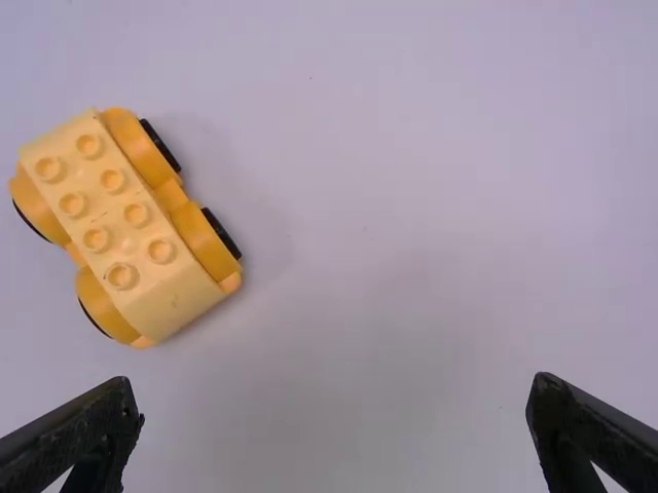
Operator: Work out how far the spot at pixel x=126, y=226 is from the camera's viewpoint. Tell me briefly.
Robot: Looks like 14.3 cm.
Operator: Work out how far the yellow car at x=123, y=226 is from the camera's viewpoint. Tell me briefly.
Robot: Looks like 14.3 cm.
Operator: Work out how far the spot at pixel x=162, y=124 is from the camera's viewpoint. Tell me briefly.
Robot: Looks like 19.1 cm.
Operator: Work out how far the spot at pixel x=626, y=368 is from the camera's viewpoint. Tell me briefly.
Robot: Looks like 19.7 cm.
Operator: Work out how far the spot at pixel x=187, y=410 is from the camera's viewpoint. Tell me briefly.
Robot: Looks like 17.4 cm.
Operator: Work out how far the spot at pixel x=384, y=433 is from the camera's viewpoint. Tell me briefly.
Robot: Looks like 18.1 cm.
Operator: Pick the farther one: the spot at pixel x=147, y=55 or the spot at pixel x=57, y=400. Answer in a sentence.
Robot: That's the spot at pixel x=147, y=55.
